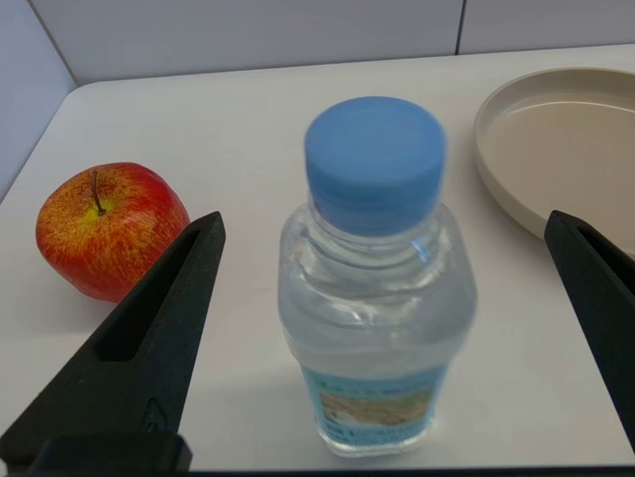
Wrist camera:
Are the camera and the spot at (72, 83) separated by more than 20 centimetres?
=> yes
Estimate how far the spot at (10, 360) lies from the spot at (352, 38) in the physical scene.
=> 39.8 centimetres
What's the depth of the spot at (492, 290) in this frame?
=> 26.6 centimetres
The spot at (0, 348) vs the spot at (462, 31): is the first one nearer the camera?
=> yes
how far past the spot at (10, 360) is the spot at (352, 38), depth-wise
=> 18.0 centimetres
